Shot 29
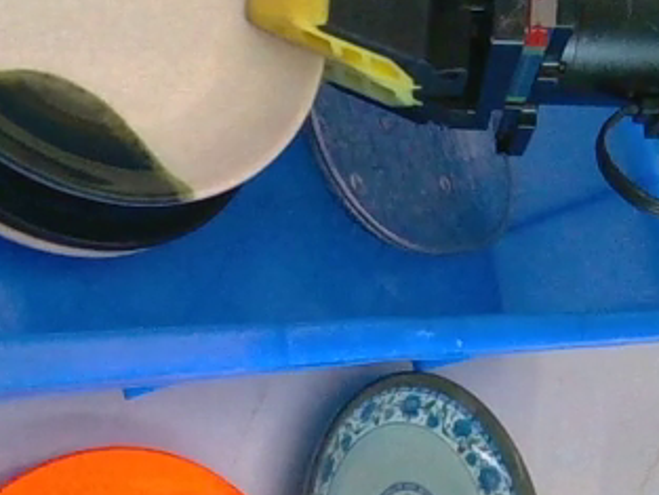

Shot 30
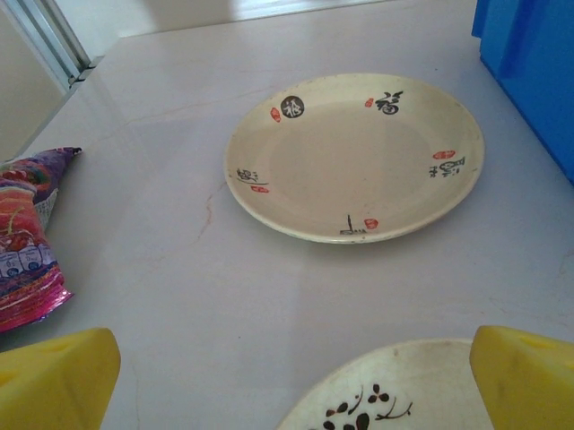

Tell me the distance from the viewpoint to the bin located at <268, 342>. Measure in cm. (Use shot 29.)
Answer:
20.8
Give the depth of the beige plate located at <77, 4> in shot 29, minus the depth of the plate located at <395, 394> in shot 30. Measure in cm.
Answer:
12.6
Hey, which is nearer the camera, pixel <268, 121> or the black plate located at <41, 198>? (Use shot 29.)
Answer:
black plate located at <41, 198>
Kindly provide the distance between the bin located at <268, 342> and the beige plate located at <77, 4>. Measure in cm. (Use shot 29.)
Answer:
12.5
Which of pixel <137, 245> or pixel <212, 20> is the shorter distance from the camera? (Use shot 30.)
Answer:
pixel <137, 245>
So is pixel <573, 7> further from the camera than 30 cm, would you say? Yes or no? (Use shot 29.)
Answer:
no
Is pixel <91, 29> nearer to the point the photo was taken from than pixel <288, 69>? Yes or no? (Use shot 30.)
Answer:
no
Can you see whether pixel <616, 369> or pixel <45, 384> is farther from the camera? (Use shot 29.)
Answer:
pixel <616, 369>
